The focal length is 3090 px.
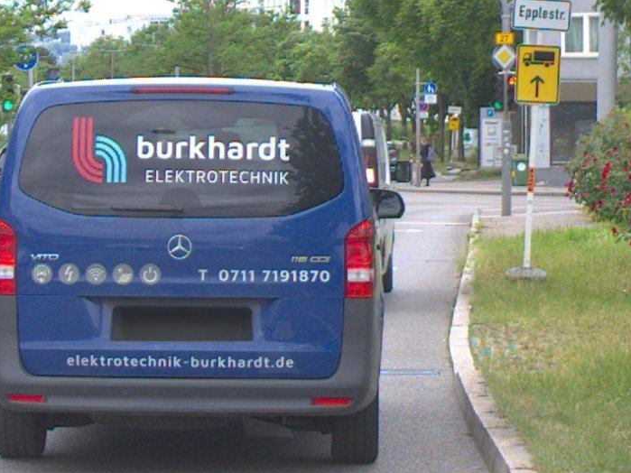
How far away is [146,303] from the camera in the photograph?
13.9 meters

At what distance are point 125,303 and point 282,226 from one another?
79cm

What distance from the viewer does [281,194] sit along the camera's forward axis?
45.6ft

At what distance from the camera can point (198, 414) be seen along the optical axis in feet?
45.5

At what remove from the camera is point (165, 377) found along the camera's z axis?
1395 cm

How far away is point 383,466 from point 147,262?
5.32ft

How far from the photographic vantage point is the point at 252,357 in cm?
1394

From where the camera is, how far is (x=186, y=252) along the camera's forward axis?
45.4 ft

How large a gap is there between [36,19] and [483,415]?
149ft

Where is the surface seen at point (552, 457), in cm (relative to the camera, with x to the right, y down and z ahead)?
(110, 102, 1450)

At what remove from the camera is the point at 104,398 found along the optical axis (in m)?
13.9

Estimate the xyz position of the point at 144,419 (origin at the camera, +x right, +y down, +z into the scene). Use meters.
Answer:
(-0.77, 0.82, 13.89)

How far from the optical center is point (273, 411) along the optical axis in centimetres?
1387

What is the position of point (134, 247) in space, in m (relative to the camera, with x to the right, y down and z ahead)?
(-0.81, 0.05, 13.89)

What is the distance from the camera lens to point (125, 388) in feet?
45.7

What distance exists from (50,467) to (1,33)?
4954 centimetres
